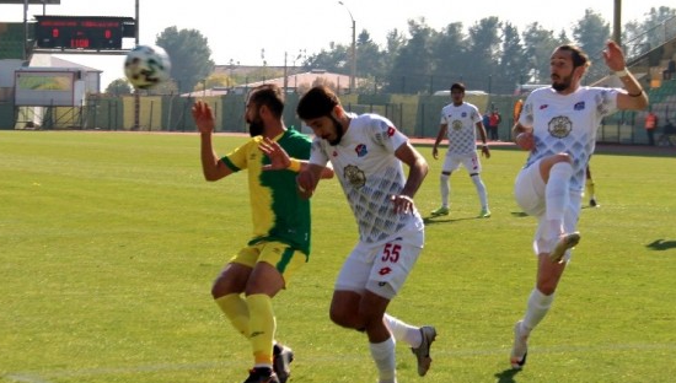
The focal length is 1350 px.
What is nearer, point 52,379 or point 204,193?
point 52,379

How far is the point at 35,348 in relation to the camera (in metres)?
9.39

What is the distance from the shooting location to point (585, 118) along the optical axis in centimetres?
922

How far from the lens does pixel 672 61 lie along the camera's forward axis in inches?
2728

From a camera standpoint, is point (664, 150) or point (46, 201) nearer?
point (46, 201)

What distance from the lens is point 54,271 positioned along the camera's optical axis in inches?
538

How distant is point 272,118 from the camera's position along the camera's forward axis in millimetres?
8485

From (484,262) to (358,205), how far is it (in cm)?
740

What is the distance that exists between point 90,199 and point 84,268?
396 inches

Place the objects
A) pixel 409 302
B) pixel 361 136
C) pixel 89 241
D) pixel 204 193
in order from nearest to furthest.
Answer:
1. pixel 361 136
2. pixel 409 302
3. pixel 89 241
4. pixel 204 193

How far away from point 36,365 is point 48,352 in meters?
0.43

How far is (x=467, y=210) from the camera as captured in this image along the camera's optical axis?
22699 millimetres

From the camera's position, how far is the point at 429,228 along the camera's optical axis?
19170 mm

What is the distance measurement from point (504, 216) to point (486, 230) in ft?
7.75

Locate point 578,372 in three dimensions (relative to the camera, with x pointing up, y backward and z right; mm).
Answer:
(-1174, -8759, 1557)

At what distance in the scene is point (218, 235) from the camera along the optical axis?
1786cm

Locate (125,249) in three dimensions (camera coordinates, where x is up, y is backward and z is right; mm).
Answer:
(-689, -15919, -2502)

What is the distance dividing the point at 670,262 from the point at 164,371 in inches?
323

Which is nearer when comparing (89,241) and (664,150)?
(89,241)

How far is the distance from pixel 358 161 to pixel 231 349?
7.42 ft

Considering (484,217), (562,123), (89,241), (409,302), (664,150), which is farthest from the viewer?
(664,150)

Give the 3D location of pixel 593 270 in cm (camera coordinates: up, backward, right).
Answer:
(-85, -1441, 272)

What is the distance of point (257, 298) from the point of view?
818cm
